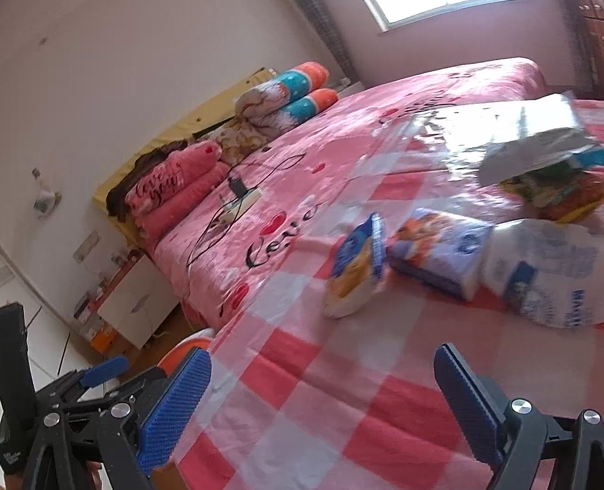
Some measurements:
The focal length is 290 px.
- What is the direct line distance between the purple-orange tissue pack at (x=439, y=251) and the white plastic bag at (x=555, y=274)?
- 7.4 centimetres
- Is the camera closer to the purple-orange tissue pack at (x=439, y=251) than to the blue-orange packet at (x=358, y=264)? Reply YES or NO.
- YES
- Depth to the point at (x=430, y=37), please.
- 182.0 centimetres
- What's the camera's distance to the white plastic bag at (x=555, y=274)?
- 10.6 centimetres
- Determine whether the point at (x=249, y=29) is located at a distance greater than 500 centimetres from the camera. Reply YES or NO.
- NO
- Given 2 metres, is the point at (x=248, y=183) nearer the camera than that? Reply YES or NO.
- YES
